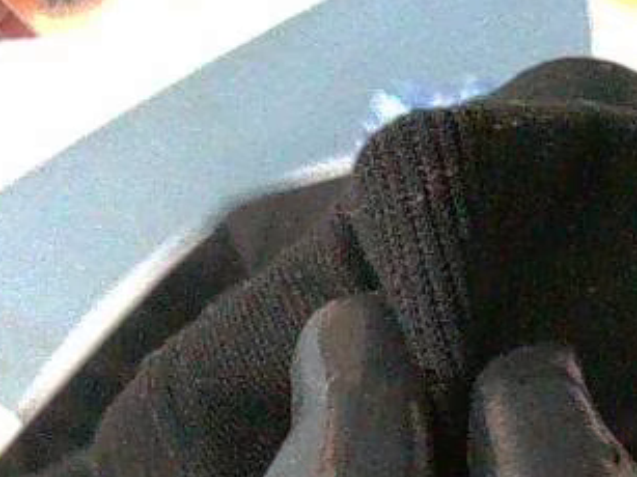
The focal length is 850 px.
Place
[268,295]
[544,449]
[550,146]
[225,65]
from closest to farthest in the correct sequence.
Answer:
[544,449], [550,146], [268,295], [225,65]

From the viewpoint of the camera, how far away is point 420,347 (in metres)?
0.082

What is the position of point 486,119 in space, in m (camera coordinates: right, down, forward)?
(0.016, -0.011, 0.080)

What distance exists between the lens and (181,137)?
0.335 m

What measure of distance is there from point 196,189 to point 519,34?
0.144 metres

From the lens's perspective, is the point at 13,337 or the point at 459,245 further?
the point at 13,337

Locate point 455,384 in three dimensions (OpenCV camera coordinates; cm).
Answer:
(1.3, 1.4, 8.1)

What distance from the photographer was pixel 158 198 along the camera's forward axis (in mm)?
350

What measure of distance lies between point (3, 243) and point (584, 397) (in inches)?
12.54

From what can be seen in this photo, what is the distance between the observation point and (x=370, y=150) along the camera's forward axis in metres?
0.083

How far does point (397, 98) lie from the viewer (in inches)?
13.38

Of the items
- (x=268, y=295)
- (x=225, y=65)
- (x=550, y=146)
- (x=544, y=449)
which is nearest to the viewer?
(x=544, y=449)

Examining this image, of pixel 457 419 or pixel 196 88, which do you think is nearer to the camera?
pixel 457 419

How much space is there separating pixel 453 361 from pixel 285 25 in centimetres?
25.1

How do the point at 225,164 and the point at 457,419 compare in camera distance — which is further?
the point at 225,164

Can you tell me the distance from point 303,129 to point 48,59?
0.928 meters

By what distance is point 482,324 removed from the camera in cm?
8.3

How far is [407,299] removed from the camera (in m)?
0.082

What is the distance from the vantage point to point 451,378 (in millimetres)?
81

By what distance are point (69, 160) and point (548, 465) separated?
0.986 feet

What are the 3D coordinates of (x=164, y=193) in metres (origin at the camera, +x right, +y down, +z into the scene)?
(-0.062, -0.018, 0.348)

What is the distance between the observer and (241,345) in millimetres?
112

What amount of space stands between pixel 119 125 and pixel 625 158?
10.40 inches
